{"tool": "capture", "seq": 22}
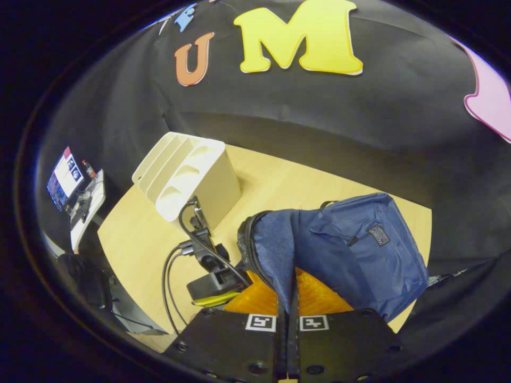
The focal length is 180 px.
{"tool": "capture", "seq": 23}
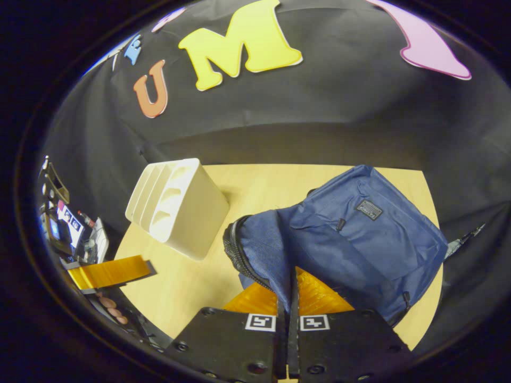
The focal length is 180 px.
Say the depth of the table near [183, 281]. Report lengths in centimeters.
43.7
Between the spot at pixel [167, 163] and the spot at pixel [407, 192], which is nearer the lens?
spot at pixel [407, 192]
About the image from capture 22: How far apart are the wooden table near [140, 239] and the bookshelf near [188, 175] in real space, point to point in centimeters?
39.9
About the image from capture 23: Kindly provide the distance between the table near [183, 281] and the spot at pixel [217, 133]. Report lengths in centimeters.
56.3
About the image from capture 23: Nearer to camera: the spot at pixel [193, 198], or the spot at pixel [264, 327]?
spot at pixel [264, 327]
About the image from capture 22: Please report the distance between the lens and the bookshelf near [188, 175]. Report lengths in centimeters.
43.0
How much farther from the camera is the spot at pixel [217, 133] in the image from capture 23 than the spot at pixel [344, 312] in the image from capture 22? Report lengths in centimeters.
52.6
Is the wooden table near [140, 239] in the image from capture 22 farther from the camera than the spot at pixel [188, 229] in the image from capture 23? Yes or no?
yes
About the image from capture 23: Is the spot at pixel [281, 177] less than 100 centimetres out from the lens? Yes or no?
yes
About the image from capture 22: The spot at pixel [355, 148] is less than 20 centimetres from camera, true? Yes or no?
no
